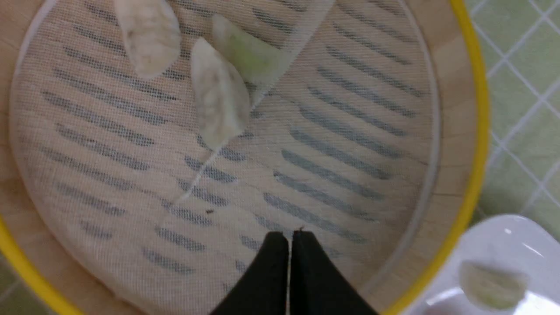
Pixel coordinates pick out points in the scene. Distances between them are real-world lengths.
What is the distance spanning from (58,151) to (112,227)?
4.9 cm

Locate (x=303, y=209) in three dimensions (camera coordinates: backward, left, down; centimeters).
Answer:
(-23.3, -1.3, 2.8)

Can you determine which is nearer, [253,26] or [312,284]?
[312,284]

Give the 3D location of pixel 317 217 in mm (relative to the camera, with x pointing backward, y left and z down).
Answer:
(-233, -21, 32)

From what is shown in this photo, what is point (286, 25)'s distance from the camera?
0.792 feet

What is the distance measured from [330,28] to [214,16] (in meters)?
0.071

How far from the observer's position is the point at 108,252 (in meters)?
0.206

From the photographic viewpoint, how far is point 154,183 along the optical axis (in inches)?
8.68

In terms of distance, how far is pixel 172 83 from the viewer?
229mm

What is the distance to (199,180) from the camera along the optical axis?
226 mm

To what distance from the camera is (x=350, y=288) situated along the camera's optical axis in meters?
0.084

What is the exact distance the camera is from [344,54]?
0.245 meters

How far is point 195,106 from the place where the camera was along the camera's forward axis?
230 millimetres

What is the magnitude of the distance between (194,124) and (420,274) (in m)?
0.147

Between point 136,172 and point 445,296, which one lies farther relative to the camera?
point 445,296

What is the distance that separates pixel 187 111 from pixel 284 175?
6.7 centimetres

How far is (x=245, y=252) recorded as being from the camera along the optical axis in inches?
8.82

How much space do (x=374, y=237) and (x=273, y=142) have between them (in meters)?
0.083

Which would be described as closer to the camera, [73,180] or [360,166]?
[73,180]

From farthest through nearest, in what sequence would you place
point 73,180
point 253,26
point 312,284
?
point 253,26 → point 73,180 → point 312,284

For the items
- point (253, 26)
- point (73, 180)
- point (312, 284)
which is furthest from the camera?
point (253, 26)

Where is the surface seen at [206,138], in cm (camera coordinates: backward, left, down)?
(-22.9, 4.4, -1.4)

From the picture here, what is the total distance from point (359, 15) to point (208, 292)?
7.35 inches
